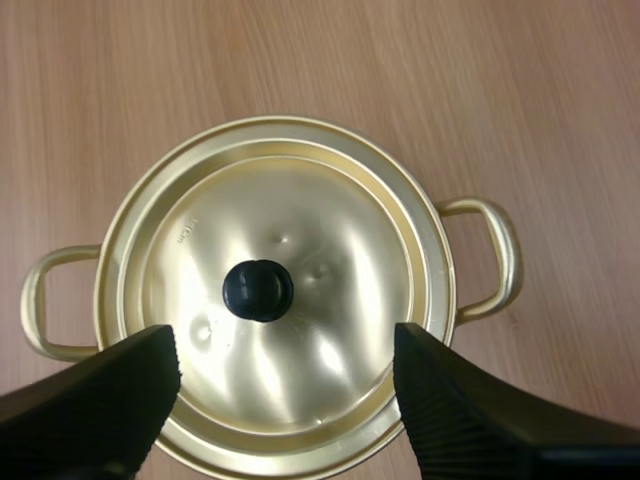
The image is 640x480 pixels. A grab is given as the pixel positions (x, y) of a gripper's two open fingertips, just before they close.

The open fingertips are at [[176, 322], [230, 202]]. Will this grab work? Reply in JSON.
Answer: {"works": false, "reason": "misses"}

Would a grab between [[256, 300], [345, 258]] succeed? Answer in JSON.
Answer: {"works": false, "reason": "finger_hits_object"}

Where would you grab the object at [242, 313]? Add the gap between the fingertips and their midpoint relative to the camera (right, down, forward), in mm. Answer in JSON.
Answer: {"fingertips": [[260, 345], [269, 238]], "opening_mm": 49, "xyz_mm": [-29, 24, 181]}

